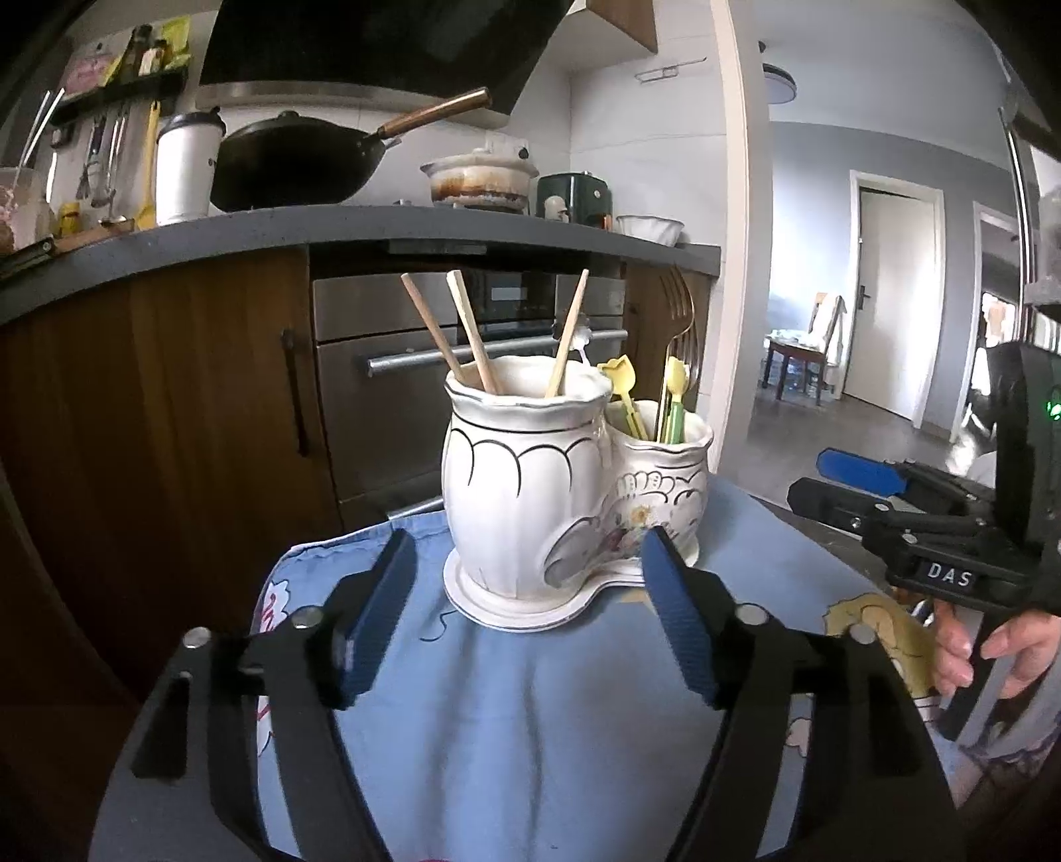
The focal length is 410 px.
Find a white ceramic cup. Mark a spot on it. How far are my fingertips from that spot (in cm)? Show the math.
Where the fingertips would meet: at (524, 542), depth ~ 13.1 cm
White ceramic cup: at (528, 474), depth ~ 18.2 cm
Forward = object depth - fingertip depth = 18.2 - 13.1 = 5.1 cm
Right of the fingertips ~ 0.2 cm
Down from the fingertips ~ -1.8 cm
Total distance = sqrt(forward**2 + right**2 + down**2) = sqrt(5.1**2 + 0.2**2 + (-1.8)**2) = 5.4 cm
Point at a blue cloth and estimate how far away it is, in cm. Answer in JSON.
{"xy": [565, 743], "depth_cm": 16.1}
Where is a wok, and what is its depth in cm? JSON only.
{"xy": [289, 160], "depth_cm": 42.7}
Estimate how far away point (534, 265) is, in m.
0.627
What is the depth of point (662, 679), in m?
0.197
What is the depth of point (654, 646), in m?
0.220
